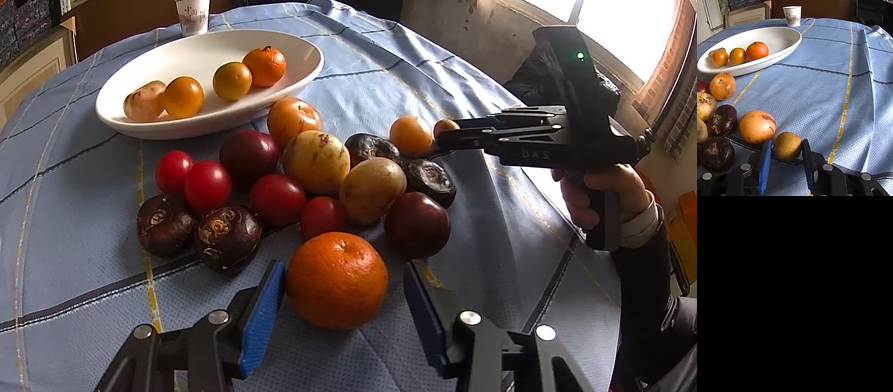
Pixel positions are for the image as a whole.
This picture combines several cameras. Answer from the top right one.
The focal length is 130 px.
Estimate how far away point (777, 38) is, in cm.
32.6
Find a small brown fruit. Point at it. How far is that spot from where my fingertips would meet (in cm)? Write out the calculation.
Where the fingertips would meet: at (788, 145), depth ≈ 12.9 cm
Small brown fruit: at (787, 146), depth ≈ 11.6 cm
Ahead = object depth - fingertip depth = 11.6 - 12.9 = -1.3 cm
Right of the fingertips ≈ -0.1 cm
Down from the fingertips ≈ -0.3 cm
Distance = √(ahead² + right² + down²) = √((-1.3)² + (-0.1)² + (-0.3)²) = 1.3 cm
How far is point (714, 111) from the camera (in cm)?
16.8
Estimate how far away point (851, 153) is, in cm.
11.4
